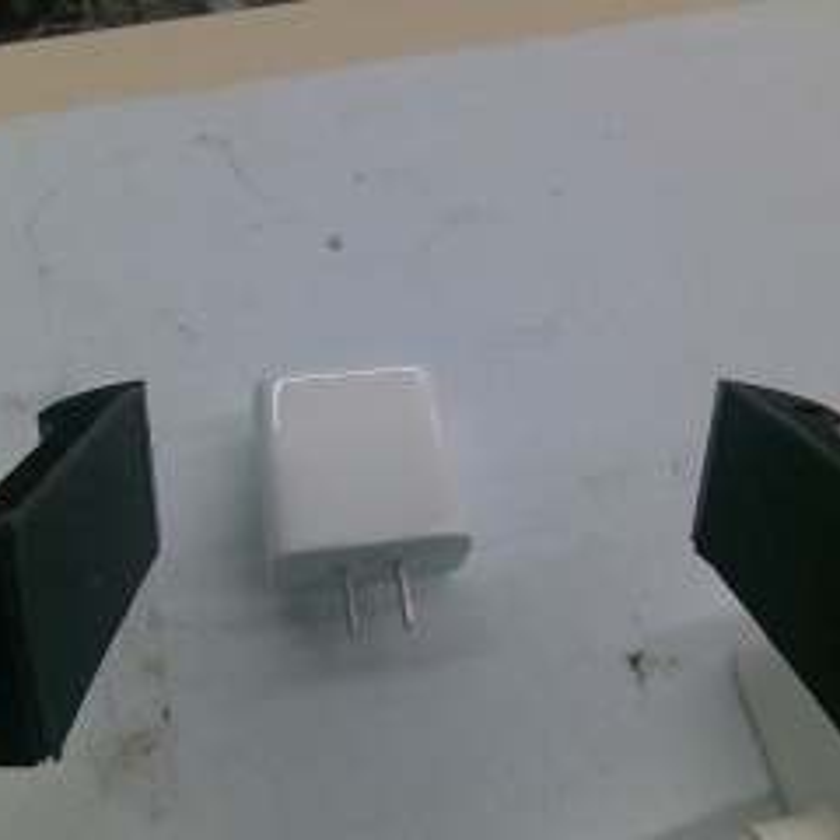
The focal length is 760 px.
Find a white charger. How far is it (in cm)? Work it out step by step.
Pixel: (362, 470)
Edges: (352, 371), (370, 580)
Span in the image = sqrt((370 - 352)^2 + (580 - 371)^2) = 210 px
Actual span: about 5.1 cm
Depth = focal length * actual span / span in the image = 760 * 5.1 / 210 = 18.5 cm
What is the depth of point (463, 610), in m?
0.187
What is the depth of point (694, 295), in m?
0.248
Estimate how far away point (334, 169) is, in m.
0.272
